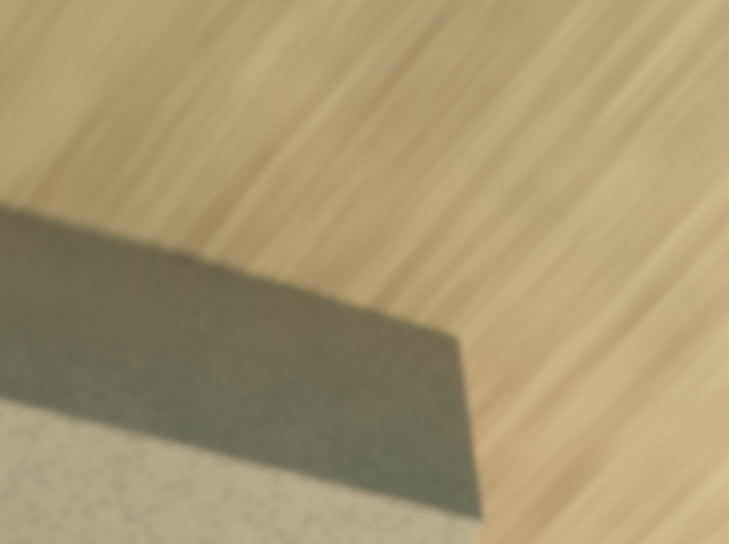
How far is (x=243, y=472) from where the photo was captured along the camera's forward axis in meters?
0.25

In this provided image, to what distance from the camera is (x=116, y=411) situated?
0.839 feet

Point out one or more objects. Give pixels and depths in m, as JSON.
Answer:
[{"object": "box", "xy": [68, 529], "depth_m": 0.257}]

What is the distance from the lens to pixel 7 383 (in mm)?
254

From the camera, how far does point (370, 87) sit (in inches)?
12.31

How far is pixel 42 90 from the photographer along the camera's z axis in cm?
31.3

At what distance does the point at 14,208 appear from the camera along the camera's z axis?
1.060 feet
